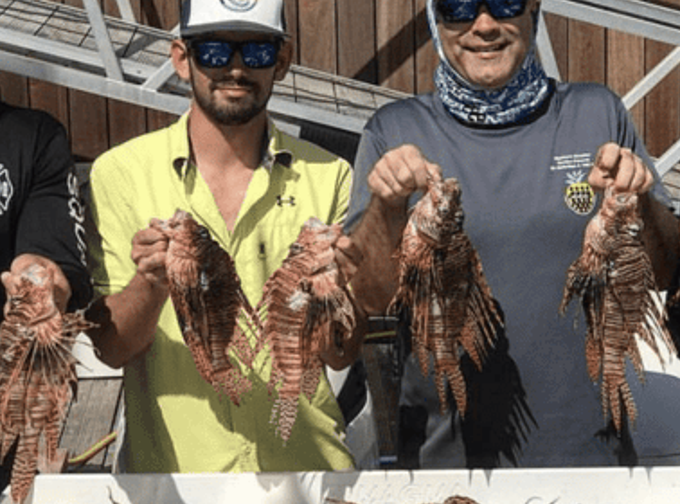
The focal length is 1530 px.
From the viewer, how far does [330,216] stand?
163 inches

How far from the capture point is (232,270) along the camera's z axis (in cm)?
369

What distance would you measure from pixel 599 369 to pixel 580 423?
25 centimetres

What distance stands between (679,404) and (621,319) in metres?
1.29

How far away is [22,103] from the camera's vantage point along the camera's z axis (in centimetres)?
810

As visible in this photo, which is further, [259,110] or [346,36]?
[346,36]

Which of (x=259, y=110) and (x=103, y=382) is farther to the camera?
(x=103, y=382)

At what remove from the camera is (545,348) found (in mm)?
3822

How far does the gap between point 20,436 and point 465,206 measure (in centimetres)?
120

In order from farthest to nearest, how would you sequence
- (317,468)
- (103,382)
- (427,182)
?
(103,382) → (317,468) → (427,182)

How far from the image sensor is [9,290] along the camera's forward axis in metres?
3.46

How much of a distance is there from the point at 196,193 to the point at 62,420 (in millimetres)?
789

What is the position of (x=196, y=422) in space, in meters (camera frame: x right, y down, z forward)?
(-0.38, 0.45, 4.05)

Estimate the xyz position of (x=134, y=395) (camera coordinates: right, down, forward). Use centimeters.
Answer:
(-55, 38, 413)

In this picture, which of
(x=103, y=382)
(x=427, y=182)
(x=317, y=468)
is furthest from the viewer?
(x=103, y=382)

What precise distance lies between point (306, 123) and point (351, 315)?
3.55 meters

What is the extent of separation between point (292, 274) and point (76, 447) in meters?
3.77

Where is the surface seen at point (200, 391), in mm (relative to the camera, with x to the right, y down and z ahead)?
(-367, 368, 4052)

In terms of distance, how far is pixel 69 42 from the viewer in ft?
22.4

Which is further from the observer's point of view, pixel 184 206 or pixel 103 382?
pixel 103 382

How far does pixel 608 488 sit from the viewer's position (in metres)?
3.70

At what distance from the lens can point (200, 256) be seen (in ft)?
11.7

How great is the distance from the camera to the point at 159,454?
13.4 ft
